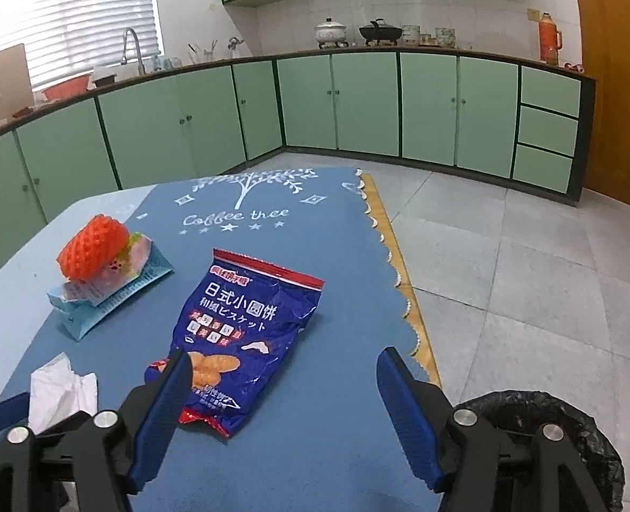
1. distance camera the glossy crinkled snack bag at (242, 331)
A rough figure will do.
22 cm
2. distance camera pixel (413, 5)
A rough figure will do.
183 cm
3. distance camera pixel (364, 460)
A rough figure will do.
14 cm
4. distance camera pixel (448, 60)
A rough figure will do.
153 cm
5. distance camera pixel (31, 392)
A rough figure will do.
15 cm
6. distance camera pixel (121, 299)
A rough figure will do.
25 cm
